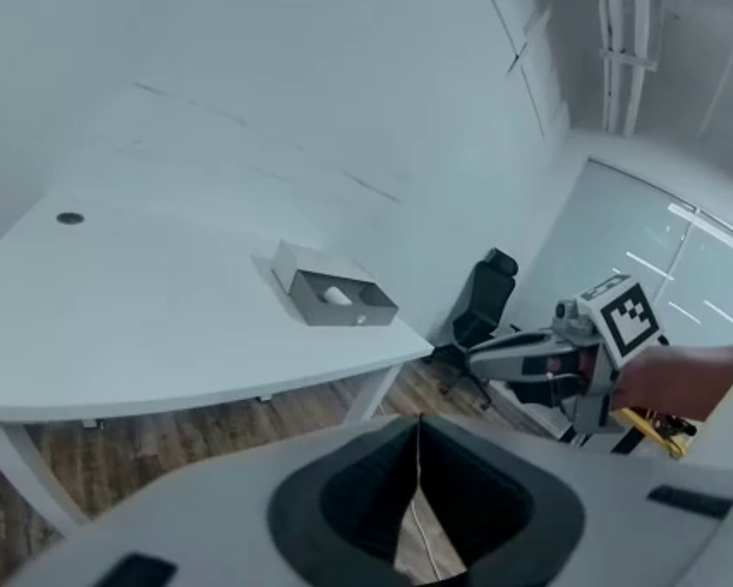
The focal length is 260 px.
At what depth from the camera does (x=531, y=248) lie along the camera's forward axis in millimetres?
2063

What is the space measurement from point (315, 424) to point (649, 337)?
1.254 m

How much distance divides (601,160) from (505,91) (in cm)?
147.5

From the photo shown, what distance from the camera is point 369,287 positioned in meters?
0.700

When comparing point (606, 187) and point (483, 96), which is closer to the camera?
point (483, 96)

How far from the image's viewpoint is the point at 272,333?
1.417 ft

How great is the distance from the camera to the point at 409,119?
2.871 feet

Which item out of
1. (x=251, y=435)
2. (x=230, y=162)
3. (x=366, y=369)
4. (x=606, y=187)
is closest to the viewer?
(x=366, y=369)

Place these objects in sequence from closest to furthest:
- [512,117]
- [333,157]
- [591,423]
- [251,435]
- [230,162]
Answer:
[591,423]
[230,162]
[333,157]
[251,435]
[512,117]

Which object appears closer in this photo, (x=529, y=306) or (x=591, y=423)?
(x=591, y=423)

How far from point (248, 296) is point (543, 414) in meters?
2.492

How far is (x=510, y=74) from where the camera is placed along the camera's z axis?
0.997 metres

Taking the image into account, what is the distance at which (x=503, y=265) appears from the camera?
6.437 feet

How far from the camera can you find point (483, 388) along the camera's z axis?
6.408 feet

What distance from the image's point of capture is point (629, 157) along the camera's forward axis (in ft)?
4.655

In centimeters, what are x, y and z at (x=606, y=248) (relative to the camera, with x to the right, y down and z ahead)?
(200.9, -39.2, 160.4)

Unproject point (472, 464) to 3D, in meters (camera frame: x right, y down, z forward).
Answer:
(0.032, 0.055, 0.069)

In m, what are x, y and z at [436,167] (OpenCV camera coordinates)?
(0.313, -0.593, 1.101)

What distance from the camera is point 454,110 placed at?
96.0cm

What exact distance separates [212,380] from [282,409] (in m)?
0.971

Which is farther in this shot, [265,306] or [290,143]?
[290,143]

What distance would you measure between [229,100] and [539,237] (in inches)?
95.49

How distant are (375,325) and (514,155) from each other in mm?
1604
